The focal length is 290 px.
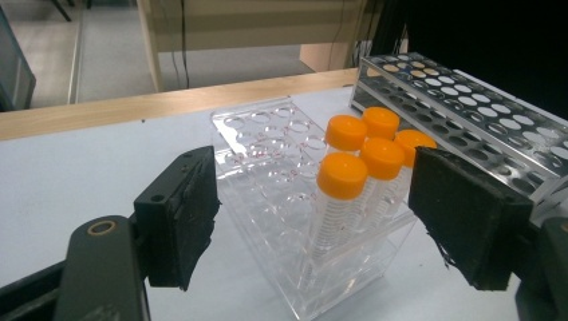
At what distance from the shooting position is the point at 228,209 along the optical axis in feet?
0.84

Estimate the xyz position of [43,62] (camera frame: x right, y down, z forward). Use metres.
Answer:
(-1.670, -0.685, 2.002)

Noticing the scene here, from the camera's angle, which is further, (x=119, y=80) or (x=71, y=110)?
(x=119, y=80)

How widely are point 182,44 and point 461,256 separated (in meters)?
1.54

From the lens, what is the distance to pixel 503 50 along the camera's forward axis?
104.6 cm

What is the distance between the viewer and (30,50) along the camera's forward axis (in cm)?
213.7

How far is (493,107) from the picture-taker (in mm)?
296

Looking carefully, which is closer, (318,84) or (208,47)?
(318,84)

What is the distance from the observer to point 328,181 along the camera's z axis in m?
0.12

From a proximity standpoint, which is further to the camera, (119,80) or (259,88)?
(119,80)

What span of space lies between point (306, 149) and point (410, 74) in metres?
0.21

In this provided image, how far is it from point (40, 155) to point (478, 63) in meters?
1.38

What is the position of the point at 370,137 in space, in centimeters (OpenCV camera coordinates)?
(4.8, -1.3, 16.2)

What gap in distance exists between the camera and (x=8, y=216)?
0.23 metres

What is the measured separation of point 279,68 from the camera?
7.491 ft

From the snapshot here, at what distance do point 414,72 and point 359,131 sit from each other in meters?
0.25

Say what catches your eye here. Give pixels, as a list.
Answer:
- clear rack [268, 166]

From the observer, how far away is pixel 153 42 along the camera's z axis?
54.16 inches
